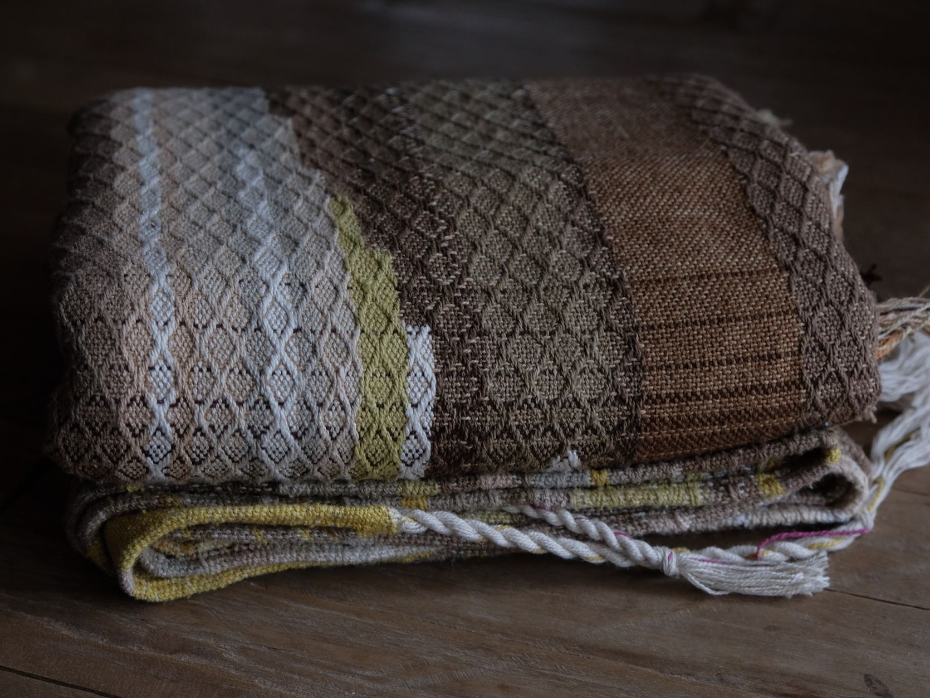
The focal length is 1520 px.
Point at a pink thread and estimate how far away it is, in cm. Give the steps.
Pixel: (807, 534)
Edges: (754, 550), (869, 529)
Size in pixels = sqrt((869 - 754)^2 + (550 - 529)^2) = 117 px
Actual size ≈ 4.7 cm
Depth = focal length * actual size / size in pixels = 1520 * 4.7 / 117 = 61.1 cm
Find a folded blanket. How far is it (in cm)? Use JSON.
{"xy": [478, 330], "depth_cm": 56.2}
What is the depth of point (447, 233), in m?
0.590
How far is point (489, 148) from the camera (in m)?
0.640
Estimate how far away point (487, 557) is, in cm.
60.5
